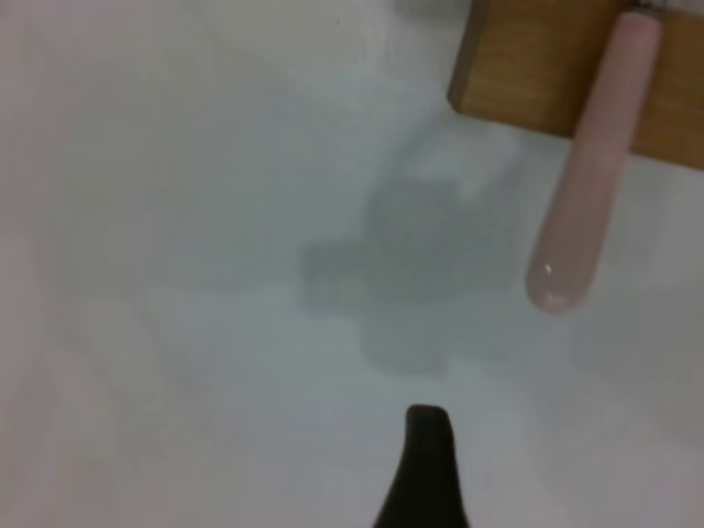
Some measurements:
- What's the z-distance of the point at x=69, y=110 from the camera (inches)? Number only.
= 7.8
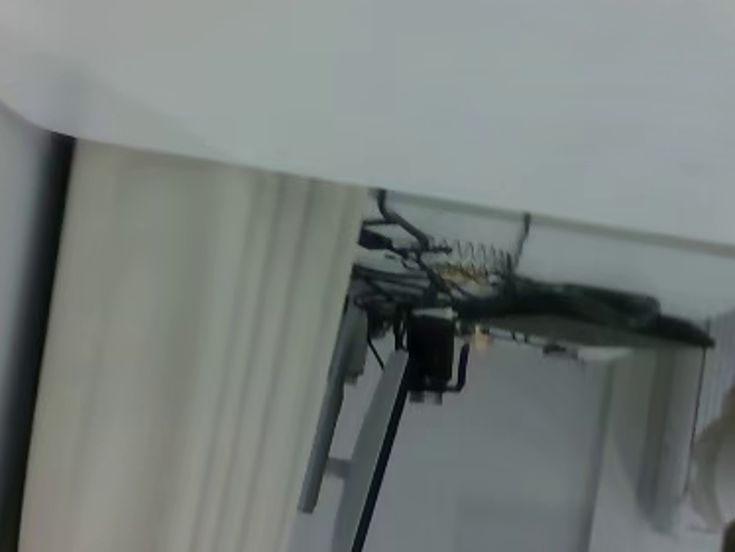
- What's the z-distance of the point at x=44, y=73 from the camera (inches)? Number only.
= 24.4
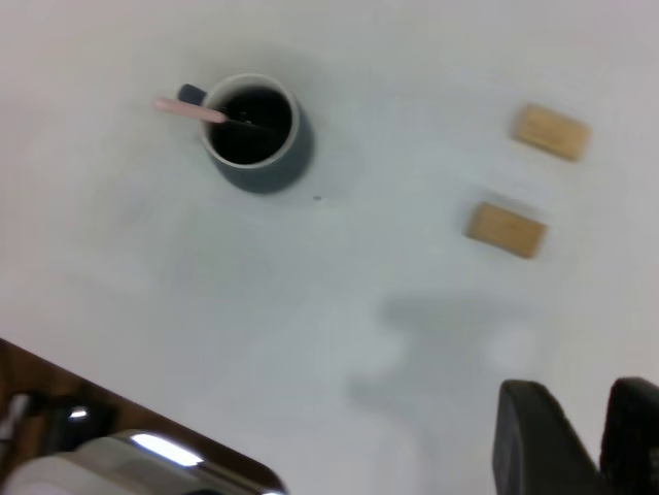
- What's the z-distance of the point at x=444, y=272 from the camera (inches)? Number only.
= 22.8
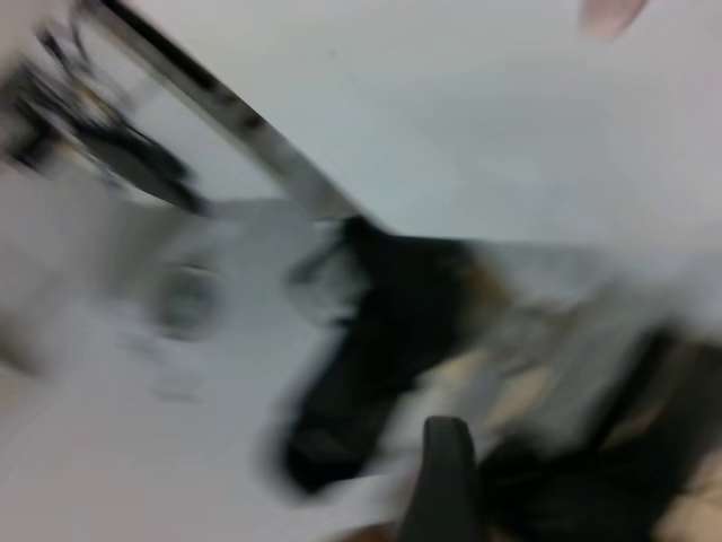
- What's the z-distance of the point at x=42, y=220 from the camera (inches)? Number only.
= 96.9
